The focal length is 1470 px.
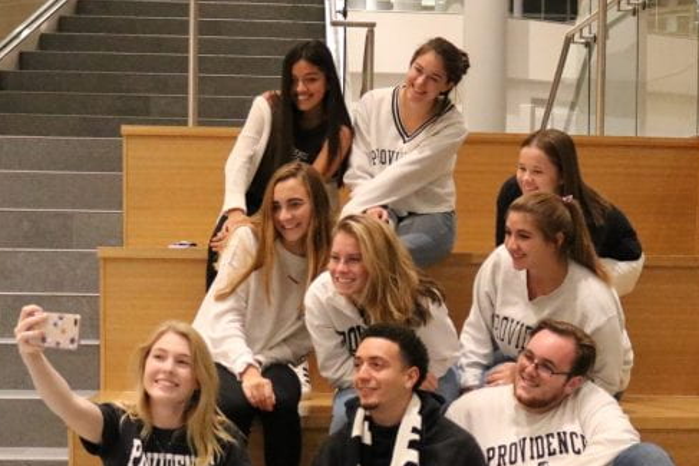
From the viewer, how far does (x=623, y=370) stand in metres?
3.68

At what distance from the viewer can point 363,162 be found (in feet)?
15.2

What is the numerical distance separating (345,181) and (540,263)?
1.12 meters

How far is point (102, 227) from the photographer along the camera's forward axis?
564cm

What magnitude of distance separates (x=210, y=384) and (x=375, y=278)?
0.54 m

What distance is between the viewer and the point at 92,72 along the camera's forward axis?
9.27 metres

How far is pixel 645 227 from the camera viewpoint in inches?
209

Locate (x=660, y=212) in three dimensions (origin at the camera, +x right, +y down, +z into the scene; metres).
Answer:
(1.14, -0.08, 5.33)

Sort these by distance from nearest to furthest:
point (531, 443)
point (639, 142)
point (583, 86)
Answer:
point (531, 443) < point (639, 142) < point (583, 86)

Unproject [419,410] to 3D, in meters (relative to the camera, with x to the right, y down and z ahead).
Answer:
(0.15, 0.39, 3.22)

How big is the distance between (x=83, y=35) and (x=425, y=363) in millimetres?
7166

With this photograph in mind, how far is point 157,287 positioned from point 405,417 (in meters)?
1.29

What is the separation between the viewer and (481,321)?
12.7 ft

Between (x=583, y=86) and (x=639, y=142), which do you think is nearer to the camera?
(x=639, y=142)

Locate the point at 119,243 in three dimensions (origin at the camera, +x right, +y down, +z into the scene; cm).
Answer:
(-86, 4, 561)

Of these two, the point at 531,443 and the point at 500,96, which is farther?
the point at 500,96

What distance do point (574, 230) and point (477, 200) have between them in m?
1.76

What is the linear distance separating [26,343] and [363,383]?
707mm

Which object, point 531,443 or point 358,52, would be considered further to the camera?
point 358,52

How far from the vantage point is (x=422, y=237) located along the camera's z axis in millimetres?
4317

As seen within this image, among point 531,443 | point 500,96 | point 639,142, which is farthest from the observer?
point 500,96

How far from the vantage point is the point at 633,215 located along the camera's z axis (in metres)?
5.29

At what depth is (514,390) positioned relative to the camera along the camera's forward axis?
3.48m
